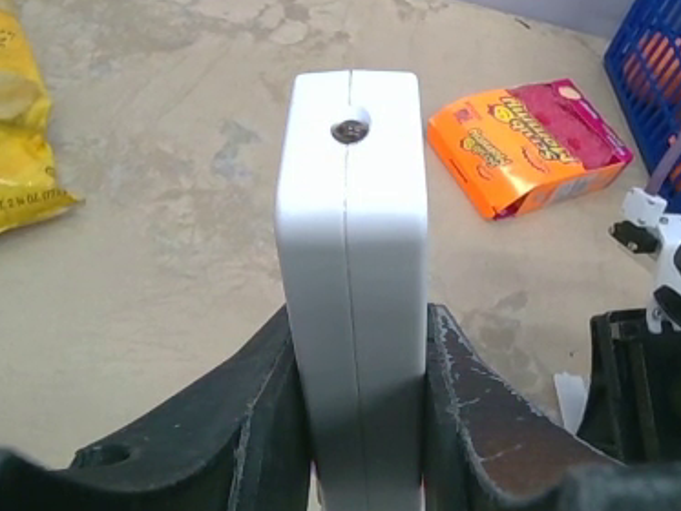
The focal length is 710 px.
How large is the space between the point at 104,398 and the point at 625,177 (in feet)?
1.64

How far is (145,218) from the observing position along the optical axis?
47.8 centimetres

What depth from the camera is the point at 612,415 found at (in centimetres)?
40.5

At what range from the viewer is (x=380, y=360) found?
106 millimetres

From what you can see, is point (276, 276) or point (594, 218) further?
point (594, 218)

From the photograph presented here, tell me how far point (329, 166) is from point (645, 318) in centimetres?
36.0

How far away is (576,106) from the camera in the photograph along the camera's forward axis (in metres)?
0.63

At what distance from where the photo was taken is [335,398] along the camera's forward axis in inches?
4.45

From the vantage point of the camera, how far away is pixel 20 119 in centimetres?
44.2

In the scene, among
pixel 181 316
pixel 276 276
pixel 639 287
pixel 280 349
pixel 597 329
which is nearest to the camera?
pixel 280 349

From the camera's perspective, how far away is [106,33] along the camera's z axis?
556 millimetres

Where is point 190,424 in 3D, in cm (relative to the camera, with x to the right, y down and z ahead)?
(-1.7, 1.9, 8.6)

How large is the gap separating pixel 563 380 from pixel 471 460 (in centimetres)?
46.8

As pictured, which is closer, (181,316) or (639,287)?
(181,316)

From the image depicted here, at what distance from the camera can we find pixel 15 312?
41.9cm

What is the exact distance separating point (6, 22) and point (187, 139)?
5.50 inches

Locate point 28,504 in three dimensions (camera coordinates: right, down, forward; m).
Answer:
(-0.017, 0.013, 0.041)

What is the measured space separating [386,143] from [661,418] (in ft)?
1.15

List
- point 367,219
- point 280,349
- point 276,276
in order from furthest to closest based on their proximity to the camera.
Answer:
point 276,276, point 280,349, point 367,219

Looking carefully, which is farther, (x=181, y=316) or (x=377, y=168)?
(x=181, y=316)

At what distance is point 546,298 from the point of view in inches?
21.58

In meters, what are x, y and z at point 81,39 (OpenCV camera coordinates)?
(-0.195, -0.164, 0.544)

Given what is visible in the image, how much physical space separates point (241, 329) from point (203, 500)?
397mm
